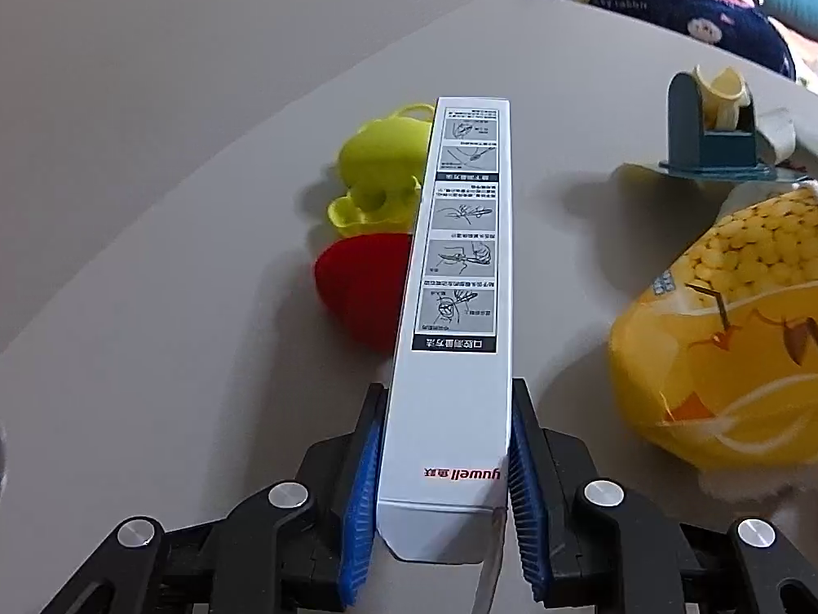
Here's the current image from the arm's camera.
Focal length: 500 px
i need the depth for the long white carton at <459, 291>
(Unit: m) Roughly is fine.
roughly 0.12 meters
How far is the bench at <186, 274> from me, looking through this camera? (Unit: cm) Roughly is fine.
roughly 20 centimeters
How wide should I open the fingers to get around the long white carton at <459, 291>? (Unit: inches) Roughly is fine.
roughly 1 inch
